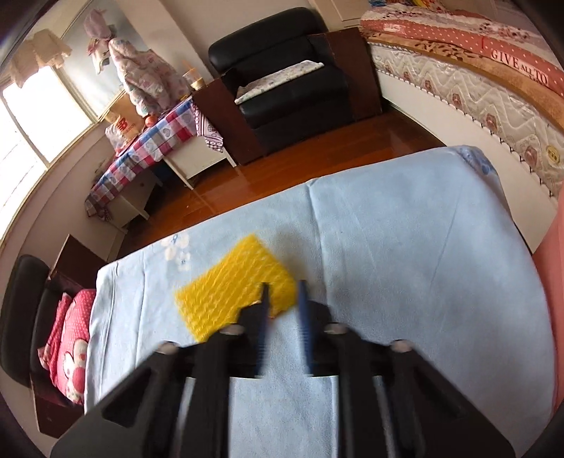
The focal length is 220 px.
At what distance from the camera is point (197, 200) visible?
130.4cm

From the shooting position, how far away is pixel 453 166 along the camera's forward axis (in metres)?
0.12

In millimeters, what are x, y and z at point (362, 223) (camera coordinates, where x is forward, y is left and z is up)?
(143, -55, 6)

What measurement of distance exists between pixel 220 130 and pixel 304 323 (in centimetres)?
118.1

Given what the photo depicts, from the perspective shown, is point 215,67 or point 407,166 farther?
point 215,67

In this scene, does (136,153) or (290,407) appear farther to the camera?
(136,153)

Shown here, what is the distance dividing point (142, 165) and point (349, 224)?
56.95 inches

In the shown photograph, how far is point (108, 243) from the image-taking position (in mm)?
1405

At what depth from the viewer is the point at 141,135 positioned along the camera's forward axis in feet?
3.57

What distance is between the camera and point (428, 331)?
0.09 meters

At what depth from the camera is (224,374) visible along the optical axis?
57mm

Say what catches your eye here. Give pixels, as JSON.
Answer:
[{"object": "net", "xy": [233, 296]}, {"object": "pink bin", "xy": [552, 282]}]

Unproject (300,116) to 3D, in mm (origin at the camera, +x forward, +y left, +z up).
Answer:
(1014, -88, 600)

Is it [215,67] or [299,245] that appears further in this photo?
[215,67]

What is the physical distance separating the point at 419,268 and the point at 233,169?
1.33 meters

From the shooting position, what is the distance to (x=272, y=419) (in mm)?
97

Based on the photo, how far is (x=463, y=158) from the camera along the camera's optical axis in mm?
117

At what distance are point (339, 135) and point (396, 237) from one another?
1.10 metres
